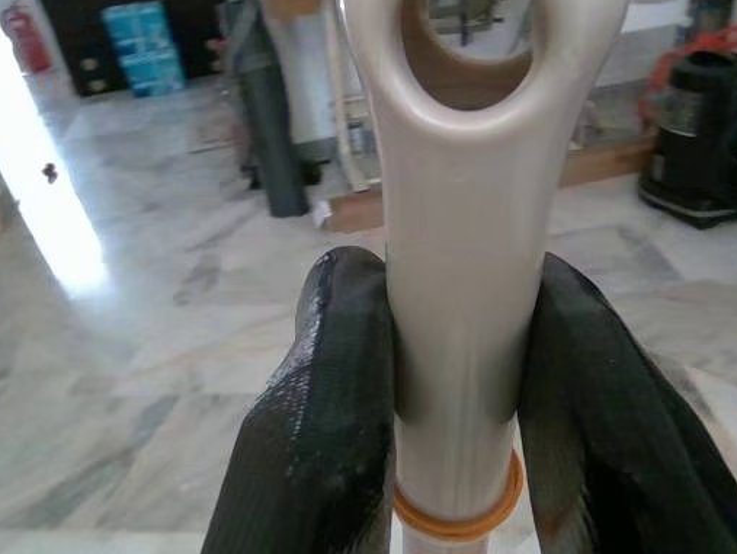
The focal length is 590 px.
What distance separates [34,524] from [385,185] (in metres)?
1.16

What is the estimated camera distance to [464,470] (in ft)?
0.32

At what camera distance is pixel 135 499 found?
1.02 metres

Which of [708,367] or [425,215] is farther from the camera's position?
[708,367]

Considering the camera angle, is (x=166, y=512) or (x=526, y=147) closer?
(x=526, y=147)

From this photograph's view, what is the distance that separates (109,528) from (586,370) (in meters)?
1.08

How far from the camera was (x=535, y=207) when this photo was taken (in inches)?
2.67

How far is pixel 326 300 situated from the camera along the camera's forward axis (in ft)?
0.25

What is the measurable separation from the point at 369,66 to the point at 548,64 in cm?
1.9

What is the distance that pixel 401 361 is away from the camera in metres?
0.09

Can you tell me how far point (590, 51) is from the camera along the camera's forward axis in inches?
2.39

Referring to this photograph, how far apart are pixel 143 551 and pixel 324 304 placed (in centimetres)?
101.1

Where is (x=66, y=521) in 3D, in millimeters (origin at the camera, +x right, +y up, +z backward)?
(-482, -390, -1005)

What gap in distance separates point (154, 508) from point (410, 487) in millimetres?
1017

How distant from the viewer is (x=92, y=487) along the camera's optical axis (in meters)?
1.05

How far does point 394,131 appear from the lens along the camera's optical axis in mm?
64

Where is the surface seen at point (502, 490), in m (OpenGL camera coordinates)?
(0.024, -0.038, -0.106)

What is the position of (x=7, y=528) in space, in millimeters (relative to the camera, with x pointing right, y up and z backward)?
(-575, -401, -1014)

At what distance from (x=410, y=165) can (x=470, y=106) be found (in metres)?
0.01

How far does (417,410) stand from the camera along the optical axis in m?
0.09
